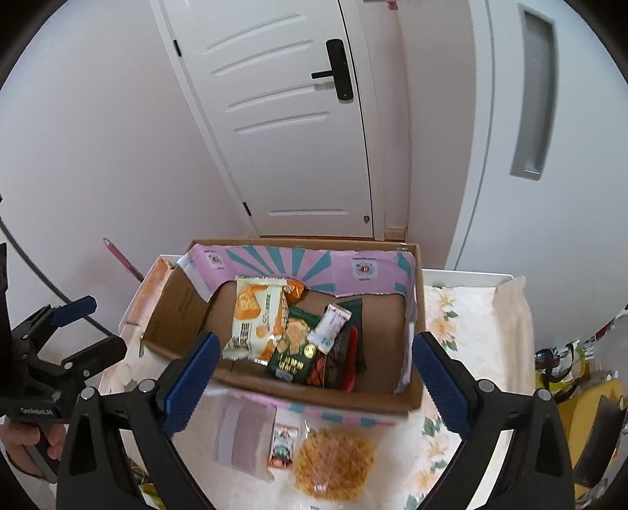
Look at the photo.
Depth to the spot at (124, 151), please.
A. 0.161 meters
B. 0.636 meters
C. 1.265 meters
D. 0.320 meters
B.
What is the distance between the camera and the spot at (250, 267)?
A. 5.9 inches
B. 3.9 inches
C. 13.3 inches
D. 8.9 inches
C.
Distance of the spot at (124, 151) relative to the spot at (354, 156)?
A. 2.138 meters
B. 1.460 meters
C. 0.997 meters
C.
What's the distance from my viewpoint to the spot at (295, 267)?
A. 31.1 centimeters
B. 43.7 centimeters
A.
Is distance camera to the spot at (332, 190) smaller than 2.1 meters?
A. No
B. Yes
B.
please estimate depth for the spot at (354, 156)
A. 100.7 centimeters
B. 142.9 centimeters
A.
